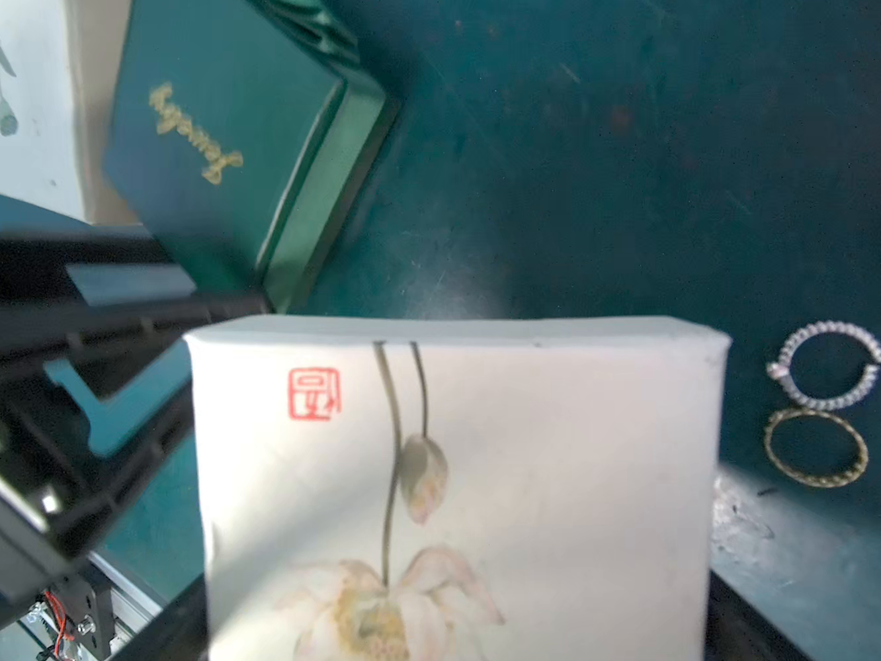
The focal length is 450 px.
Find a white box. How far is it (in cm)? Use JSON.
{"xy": [521, 627], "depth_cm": 7.0}
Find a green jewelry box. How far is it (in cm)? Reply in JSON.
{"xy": [252, 114], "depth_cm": 12.7}
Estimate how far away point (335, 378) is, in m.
0.07
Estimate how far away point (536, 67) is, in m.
0.12
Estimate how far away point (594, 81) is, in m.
0.12
